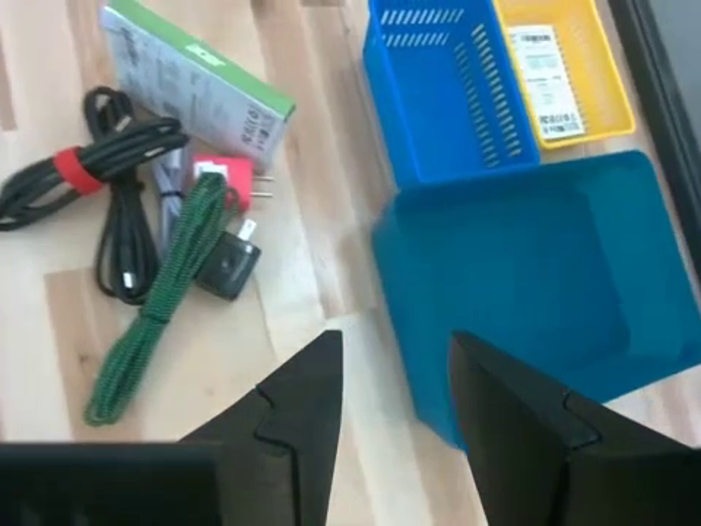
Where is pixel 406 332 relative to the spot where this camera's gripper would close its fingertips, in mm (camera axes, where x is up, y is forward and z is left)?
(-30, 232, -29)

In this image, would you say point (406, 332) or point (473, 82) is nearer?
point (406, 332)

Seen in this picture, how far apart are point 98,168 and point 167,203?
0.161 feet

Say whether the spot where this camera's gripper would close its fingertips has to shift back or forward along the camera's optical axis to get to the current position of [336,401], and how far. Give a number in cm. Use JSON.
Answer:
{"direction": "back", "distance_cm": 2.0}

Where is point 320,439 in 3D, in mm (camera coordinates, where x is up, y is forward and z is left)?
(-28, 75, 5)

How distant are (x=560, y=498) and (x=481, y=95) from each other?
16.04 inches

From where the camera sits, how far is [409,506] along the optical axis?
0.353 meters

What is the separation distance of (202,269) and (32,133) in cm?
15.0

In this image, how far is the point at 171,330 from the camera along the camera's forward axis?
1.060 ft

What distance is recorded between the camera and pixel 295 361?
86 mm

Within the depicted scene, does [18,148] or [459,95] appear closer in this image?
[18,148]

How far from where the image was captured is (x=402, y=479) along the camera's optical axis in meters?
0.354

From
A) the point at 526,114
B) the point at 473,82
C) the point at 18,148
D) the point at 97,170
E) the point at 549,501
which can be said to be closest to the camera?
the point at 549,501

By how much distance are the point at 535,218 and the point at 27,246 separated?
403mm

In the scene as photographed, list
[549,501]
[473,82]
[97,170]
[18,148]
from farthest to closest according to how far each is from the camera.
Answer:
[473,82], [18,148], [97,170], [549,501]

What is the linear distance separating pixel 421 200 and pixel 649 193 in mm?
212

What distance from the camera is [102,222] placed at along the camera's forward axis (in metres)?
0.322

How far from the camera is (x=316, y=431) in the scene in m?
0.070

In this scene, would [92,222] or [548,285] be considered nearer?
[92,222]

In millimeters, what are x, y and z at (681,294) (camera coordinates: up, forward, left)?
(-27, 399, -282)

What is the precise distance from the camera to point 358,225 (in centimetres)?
38.2

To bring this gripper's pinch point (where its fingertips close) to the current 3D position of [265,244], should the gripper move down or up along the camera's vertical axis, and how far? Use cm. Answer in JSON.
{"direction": "up", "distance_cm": 3.3}

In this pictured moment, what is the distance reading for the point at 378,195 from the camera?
39.2 centimetres

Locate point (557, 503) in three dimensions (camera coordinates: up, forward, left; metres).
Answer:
(-0.032, 0.061, -0.027)

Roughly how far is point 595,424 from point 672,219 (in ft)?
1.754

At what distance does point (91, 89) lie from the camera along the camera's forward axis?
0.317m

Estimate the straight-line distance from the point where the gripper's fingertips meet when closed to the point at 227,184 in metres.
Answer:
0.235
